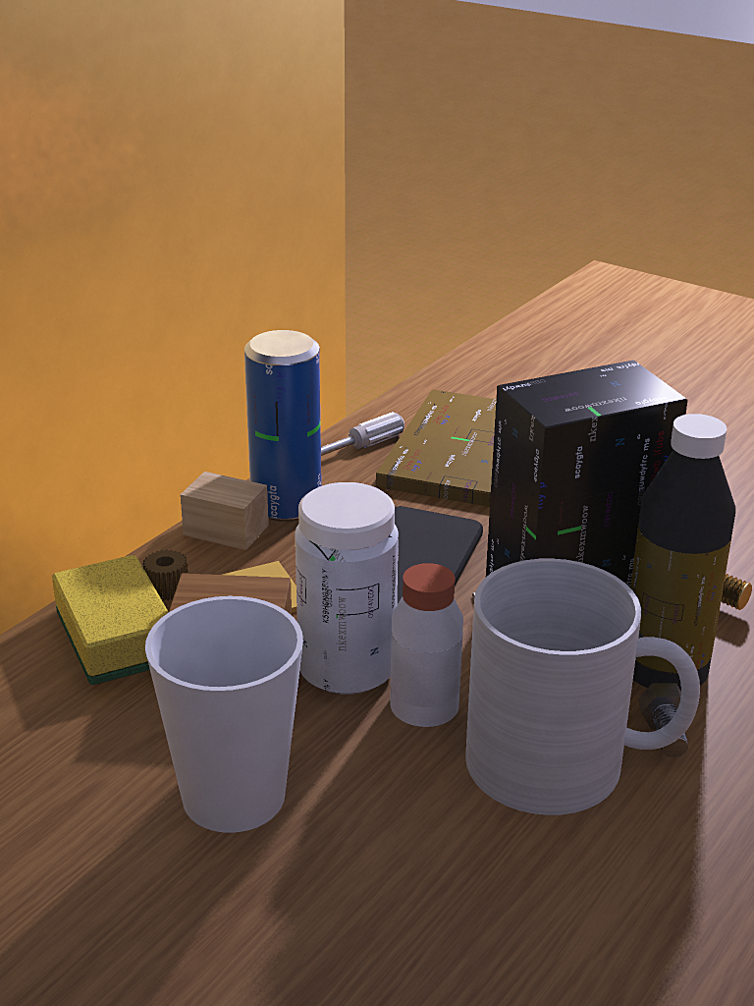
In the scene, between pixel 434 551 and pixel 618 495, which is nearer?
pixel 618 495

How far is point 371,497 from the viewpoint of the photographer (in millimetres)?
814

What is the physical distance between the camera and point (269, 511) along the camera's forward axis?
101.5 centimetres

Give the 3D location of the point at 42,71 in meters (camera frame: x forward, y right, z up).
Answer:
(1.221, -0.297, 0.383)

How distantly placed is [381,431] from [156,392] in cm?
44.3

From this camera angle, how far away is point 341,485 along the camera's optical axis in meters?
0.826

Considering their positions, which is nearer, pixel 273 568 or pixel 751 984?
pixel 751 984

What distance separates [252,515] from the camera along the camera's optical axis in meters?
0.986

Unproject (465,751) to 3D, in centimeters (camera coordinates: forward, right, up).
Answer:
(80.5, 5.2, -14.5)

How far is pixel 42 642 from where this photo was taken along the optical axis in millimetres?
892

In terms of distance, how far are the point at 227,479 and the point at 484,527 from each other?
0.192 meters

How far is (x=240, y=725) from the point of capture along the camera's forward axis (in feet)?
2.290

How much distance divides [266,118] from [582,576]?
88.4 cm

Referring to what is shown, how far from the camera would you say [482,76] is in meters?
4.700

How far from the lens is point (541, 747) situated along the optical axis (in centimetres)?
73.6

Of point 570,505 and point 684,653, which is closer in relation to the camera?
point 684,653

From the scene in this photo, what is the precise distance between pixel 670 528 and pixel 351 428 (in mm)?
375
